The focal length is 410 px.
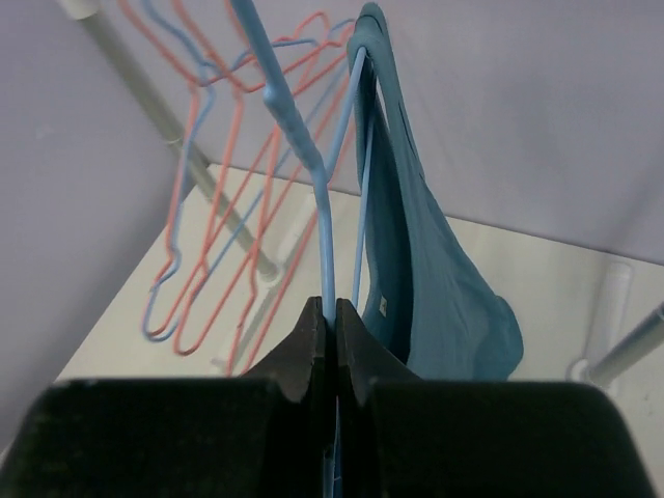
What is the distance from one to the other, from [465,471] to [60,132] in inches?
32.35

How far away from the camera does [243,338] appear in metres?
0.67

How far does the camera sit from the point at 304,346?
0.316 ft

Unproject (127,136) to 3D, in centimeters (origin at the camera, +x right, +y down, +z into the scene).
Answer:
(-40.4, -22.6, 77.9)

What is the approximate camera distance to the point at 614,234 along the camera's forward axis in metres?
0.59

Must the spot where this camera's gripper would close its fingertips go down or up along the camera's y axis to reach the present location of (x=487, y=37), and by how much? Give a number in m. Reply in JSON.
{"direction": "up", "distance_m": 0.248}

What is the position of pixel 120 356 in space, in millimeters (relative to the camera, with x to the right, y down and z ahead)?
(-387, 185, 724)

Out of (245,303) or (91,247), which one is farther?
(91,247)

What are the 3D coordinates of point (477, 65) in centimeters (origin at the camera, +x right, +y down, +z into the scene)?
(16.1, -21.3, 45.8)

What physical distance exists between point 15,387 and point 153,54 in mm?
635

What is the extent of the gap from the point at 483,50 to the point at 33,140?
0.67 metres

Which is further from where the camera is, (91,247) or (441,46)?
(91,247)

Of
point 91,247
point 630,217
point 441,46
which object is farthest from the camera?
point 91,247

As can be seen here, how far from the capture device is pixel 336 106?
0.61 meters

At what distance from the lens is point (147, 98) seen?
38.7 centimetres

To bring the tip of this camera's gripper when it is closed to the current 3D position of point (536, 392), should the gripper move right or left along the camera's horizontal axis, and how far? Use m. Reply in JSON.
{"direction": "right", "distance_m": 0.018}

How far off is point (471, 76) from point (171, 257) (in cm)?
61.6

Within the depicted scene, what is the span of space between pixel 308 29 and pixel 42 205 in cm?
52.7

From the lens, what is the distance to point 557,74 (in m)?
0.43

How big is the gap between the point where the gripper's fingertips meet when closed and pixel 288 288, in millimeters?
577

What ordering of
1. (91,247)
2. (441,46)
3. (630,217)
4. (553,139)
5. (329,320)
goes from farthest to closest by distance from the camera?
(91,247), (630,217), (553,139), (441,46), (329,320)

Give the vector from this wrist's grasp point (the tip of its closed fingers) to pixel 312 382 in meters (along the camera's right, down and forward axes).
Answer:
(-0.003, 0.005, -0.074)

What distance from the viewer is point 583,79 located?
1.373 feet

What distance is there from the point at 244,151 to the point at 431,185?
0.40 m

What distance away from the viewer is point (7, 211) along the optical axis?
0.63m

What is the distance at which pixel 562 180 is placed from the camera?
0.54m

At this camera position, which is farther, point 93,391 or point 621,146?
point 621,146
